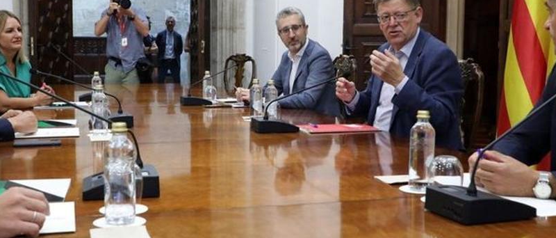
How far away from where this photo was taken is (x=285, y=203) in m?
1.66

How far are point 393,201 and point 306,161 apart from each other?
2.01ft

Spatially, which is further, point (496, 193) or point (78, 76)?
point (78, 76)

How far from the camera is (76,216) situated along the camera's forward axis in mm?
1499

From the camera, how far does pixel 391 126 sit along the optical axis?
3159 mm

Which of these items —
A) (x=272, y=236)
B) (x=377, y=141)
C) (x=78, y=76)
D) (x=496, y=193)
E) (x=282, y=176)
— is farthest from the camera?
(x=78, y=76)

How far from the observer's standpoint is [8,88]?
401 centimetres

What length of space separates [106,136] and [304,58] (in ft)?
7.04

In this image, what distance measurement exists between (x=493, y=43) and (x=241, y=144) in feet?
24.6

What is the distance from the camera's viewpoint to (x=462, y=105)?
3212 mm

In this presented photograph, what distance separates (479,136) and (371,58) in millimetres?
5080

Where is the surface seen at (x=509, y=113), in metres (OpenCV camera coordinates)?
(1.14, -0.03, 3.72)

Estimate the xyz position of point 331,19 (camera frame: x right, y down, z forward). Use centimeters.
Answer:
(51, -94, 708)

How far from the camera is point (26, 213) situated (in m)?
1.29

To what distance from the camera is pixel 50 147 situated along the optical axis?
255cm

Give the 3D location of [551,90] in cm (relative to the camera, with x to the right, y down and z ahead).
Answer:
(78, -8, 214)

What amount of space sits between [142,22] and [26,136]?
513cm

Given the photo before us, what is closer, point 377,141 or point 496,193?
point 496,193

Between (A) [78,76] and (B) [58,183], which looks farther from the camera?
(A) [78,76]

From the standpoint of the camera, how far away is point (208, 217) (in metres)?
1.52

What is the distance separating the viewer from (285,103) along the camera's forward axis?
4.26 metres

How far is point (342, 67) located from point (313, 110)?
0.60 metres

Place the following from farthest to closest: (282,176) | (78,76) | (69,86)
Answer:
(78,76) → (69,86) → (282,176)
